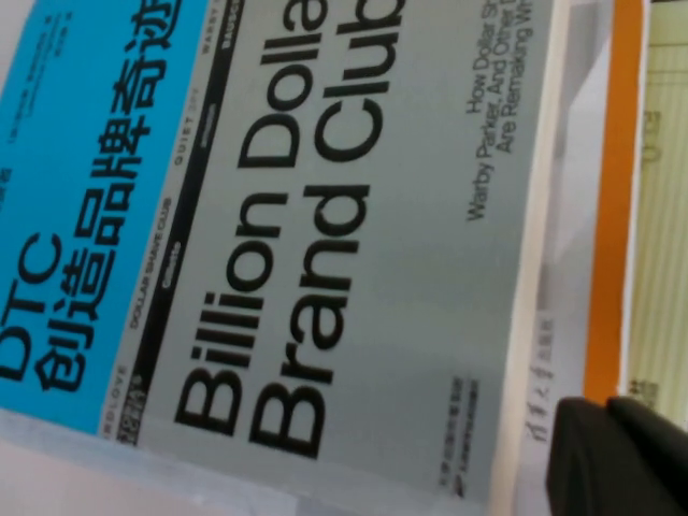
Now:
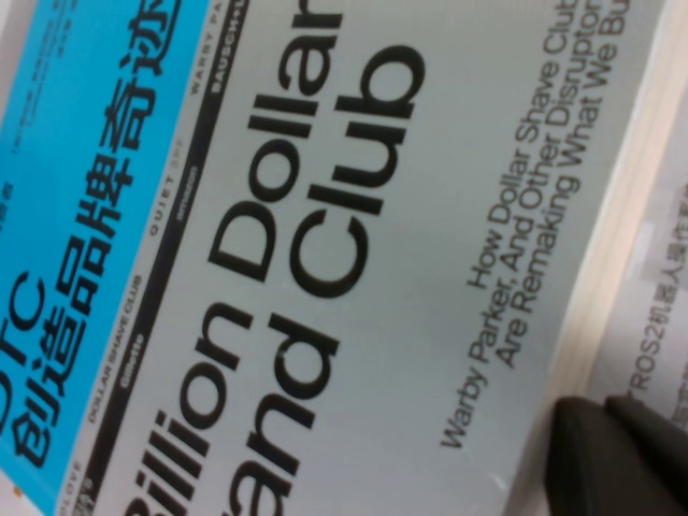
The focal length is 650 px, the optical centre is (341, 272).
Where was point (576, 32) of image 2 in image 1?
out of view
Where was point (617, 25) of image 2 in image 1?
out of view
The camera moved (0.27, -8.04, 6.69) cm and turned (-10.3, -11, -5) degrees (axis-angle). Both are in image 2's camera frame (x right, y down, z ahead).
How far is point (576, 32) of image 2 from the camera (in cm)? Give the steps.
In image 1: out of view, so can't triangulate
Estimated depth ≈ 10.8 cm
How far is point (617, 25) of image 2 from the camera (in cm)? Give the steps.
In image 1: out of view, so can't triangulate
Estimated depth ≈ 10.5 cm
